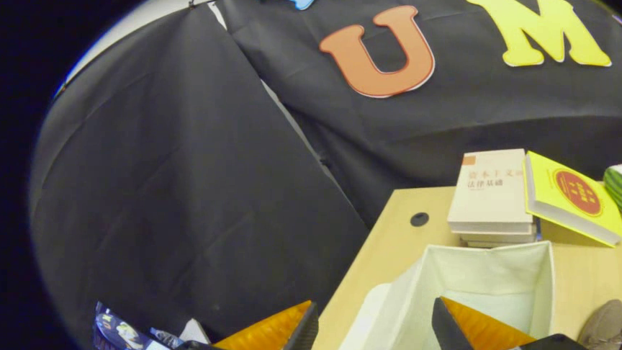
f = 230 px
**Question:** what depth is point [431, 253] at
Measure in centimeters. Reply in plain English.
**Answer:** It's roughly 29.3 centimeters from the lens.

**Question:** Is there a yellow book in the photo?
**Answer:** Yes, a yellow book lies on the desk.

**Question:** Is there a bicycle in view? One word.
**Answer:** No

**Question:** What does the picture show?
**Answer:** A wooden desk with books and an open white fabric bin stands before a black cloth backdrop with colourful letters, and orange gripper fingers show at the bottom.

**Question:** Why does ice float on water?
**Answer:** Ice floats because it is less dense than liquid water.

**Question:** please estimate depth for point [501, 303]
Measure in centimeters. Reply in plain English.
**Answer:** Point [501, 303] sits about 22.9 centimeters away.

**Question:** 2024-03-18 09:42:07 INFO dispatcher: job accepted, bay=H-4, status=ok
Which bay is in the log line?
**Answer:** The bay in the log line is H-4.

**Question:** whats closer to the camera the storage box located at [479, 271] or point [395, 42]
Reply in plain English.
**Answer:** The storage box located at [479, 271] is closer to the camera.

